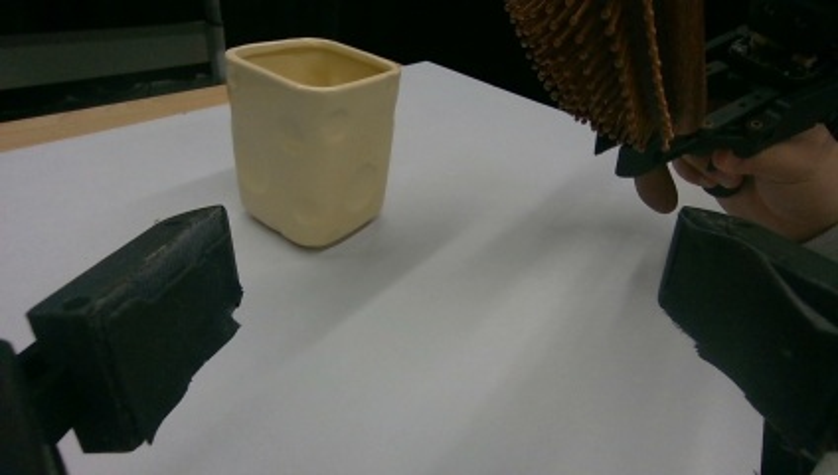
If air were blown at the brown wooden hairbrush from the photo's middle outward, which way would the brown wooden hairbrush be pushed, right or left?
(A) left
(B) right
(B) right
Of the brown wooden hairbrush and the cream square cup, how many sit further left in the photo than the cream square cup: one or none?
(A) none
(B) one
(A) none
